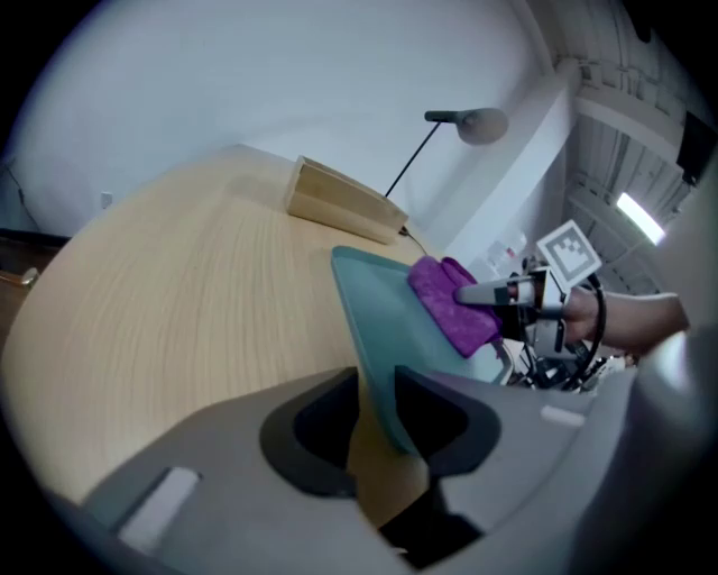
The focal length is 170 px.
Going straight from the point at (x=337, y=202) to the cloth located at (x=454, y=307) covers 23.6cm.
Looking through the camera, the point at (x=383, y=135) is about 63.8cm away.
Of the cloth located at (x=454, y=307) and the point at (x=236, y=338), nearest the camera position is the point at (x=236, y=338).
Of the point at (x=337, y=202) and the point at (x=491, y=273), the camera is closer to the point at (x=337, y=202).
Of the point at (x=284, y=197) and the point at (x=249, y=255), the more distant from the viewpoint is the point at (x=284, y=197).
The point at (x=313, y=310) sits 14.3cm from the camera.
